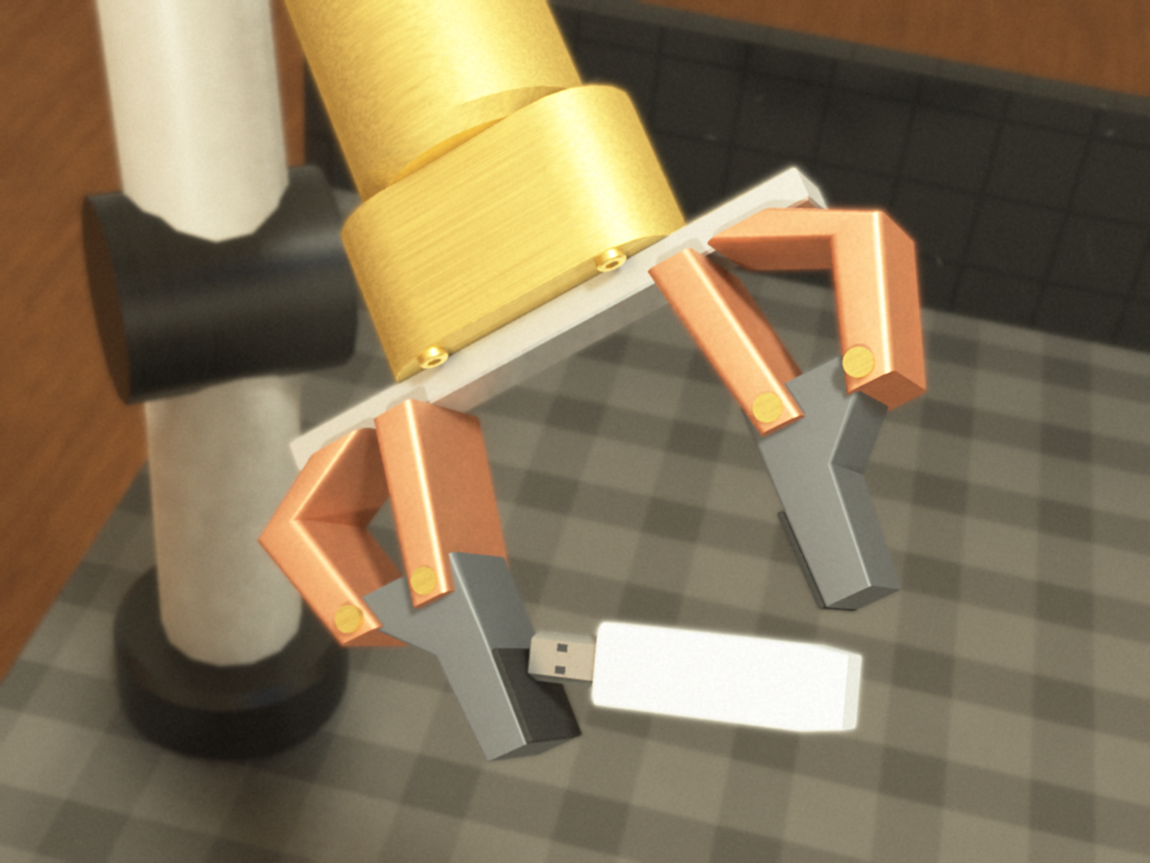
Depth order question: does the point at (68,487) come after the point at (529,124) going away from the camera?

yes

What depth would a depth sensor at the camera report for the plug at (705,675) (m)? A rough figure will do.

I'd estimate 0.27 m.

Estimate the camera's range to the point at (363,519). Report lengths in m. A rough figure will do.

I'd estimate 0.31 m.

